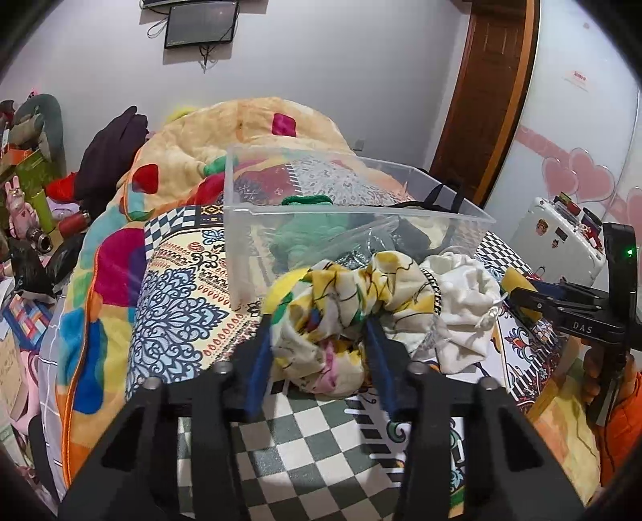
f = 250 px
How far does point (230, 374) lie from the point of view of this shot (inches)?
2.8
In this photo, does point (437, 63) lie less than 20 inches from the point the shot was taken from? (Y/N)
N
So how far away from us is point (154, 240) in this picture (inches)?
10.2
Give me the depth of point (158, 366). I need it in inches.
4.5
How far off is point (133, 279) from whoever took this picture (inches)?
12.9
Compared with point (177, 140), is point (227, 92) farther from the camera? (Y/N)
Y
Compute the norm of the vector from point (177, 140) to point (437, 63). I need it in inches.
85.7
